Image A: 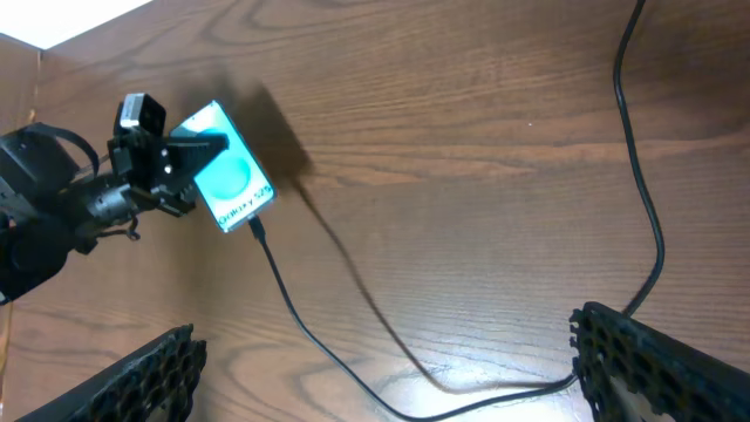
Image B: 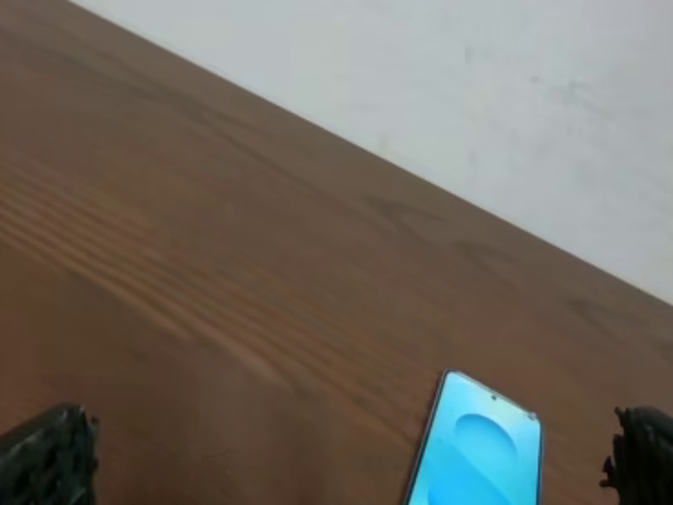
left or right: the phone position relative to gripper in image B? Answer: right
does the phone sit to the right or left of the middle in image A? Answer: left
